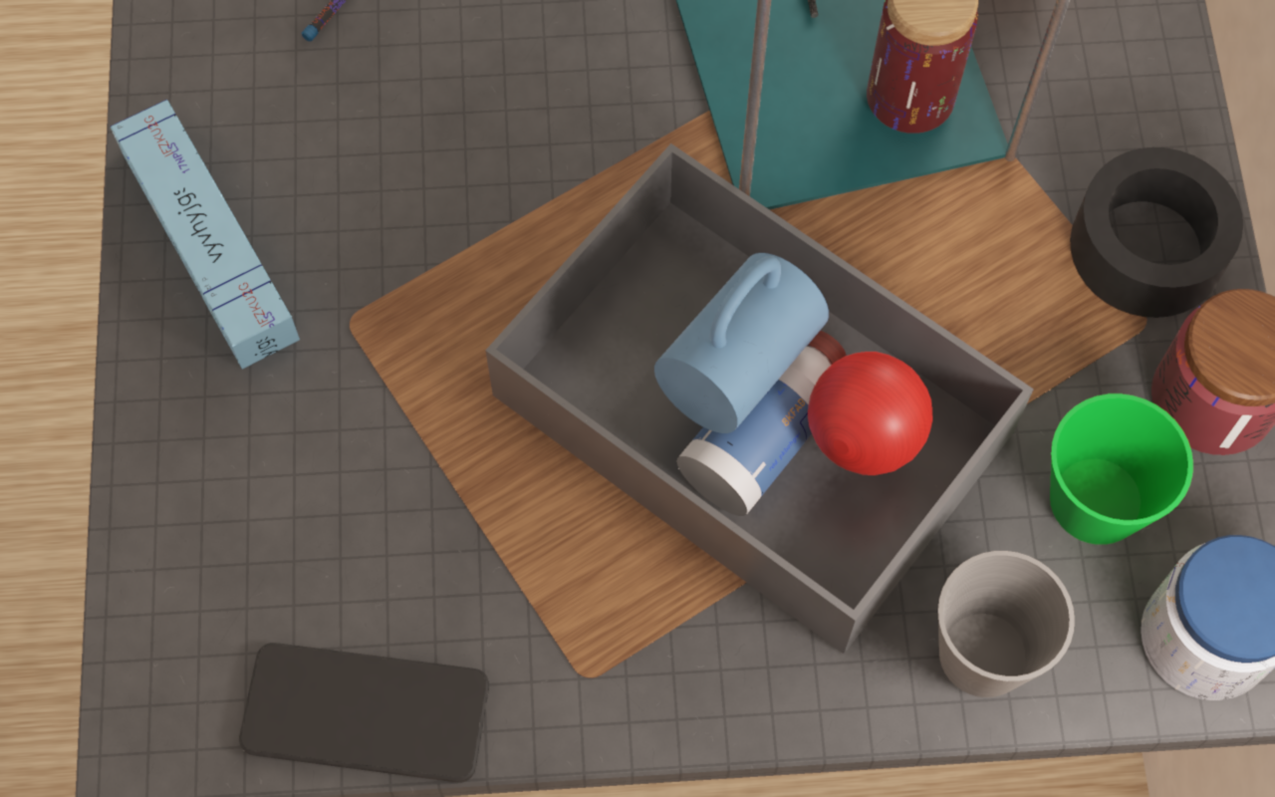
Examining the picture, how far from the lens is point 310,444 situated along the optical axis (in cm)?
137.4

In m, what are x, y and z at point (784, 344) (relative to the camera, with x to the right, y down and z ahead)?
(0.095, -0.035, 1.286)

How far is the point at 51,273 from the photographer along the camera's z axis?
2460mm

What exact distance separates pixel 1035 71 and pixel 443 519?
503 millimetres

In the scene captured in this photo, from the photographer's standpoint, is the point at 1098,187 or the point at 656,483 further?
the point at 1098,187

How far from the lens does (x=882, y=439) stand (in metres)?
1.269

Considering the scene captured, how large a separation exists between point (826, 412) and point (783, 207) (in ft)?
0.729

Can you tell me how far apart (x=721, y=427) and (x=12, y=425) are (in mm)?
1346

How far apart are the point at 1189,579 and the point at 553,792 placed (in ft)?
3.645

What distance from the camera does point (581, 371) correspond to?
1392 mm

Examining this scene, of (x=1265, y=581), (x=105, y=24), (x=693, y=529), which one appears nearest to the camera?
(x=1265, y=581)

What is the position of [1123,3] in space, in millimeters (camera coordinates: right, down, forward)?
(369, -300, 1518)

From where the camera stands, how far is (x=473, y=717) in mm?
1291

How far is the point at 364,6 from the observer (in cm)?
151.6

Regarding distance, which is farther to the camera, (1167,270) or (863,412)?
(1167,270)

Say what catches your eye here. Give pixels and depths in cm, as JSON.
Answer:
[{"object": "bottle", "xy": [760, 435], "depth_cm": 131.1}]

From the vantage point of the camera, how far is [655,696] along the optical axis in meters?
1.305

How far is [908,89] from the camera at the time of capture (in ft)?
4.615
